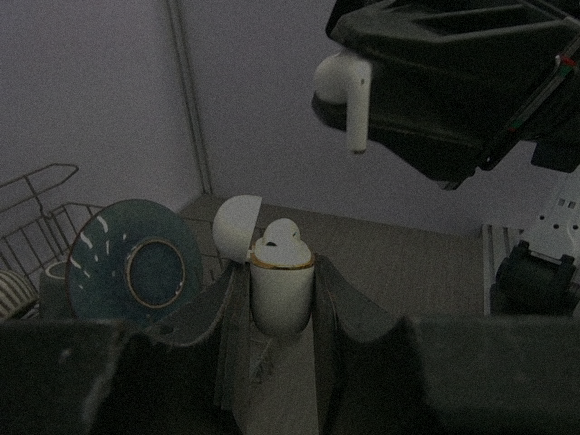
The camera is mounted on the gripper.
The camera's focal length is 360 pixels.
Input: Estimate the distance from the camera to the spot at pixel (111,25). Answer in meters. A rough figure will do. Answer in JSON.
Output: {"value_m": 0.69}
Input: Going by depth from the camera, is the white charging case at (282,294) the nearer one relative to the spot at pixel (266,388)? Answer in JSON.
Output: {"value": true}
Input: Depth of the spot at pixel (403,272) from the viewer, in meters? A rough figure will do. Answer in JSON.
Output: {"value_m": 0.65}
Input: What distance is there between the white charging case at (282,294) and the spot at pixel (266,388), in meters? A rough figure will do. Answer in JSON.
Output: {"value_m": 0.40}
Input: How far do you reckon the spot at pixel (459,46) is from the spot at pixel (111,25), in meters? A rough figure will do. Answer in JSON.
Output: {"value_m": 0.79}
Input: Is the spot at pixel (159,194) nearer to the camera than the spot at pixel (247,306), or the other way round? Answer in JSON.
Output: {"value": "spot at pixel (247,306)"}
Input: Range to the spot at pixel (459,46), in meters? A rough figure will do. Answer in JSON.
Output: {"value_m": 0.11}
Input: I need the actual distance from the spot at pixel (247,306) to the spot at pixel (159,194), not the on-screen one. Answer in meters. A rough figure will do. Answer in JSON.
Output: {"value_m": 0.84}
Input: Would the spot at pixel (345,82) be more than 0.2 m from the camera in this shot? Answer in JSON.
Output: {"value": false}
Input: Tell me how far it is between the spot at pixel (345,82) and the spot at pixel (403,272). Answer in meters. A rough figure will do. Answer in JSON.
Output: {"value_m": 0.60}
